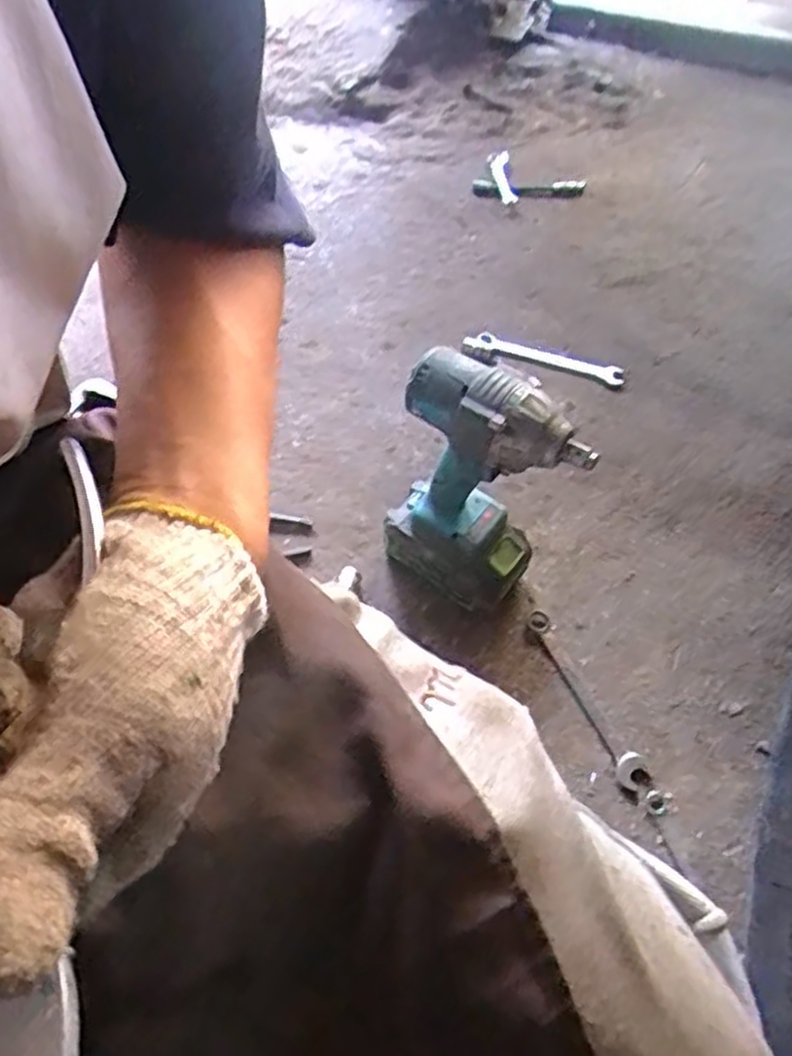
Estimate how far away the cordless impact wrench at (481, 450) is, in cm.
64.7
